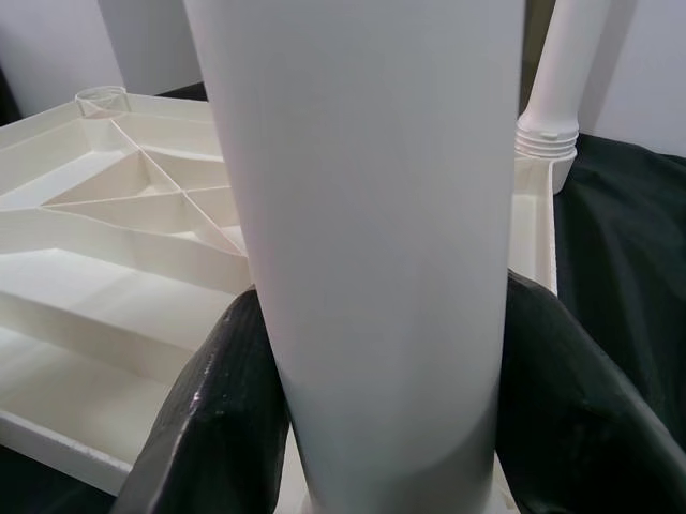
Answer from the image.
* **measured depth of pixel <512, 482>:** 6.4 centimetres
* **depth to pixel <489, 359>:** 6.1 centimetres
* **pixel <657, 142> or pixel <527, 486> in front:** Pixel <527, 486>
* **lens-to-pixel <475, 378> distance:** 6.1 centimetres
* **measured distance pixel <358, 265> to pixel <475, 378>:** 2.4 centimetres
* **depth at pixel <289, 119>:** 5.1 centimetres
